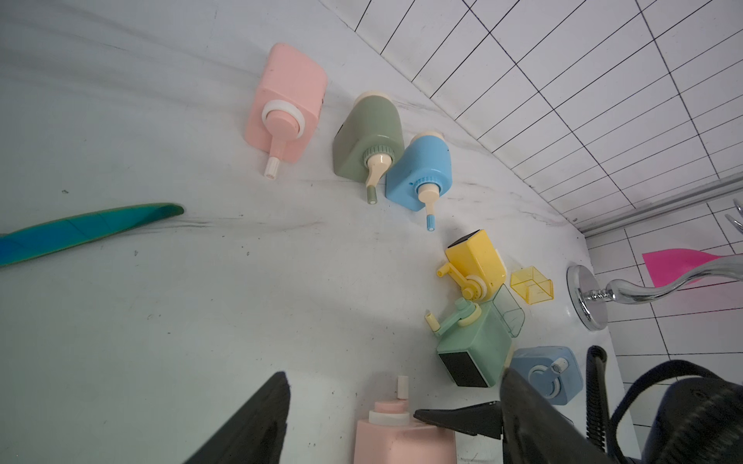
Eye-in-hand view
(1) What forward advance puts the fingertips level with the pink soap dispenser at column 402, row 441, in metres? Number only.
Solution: 0.049
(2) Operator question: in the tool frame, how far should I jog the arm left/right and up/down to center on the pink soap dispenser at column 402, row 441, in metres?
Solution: 0.013 right, then 0.136 down
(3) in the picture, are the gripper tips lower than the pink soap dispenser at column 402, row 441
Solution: no
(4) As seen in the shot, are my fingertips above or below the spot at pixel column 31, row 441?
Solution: above
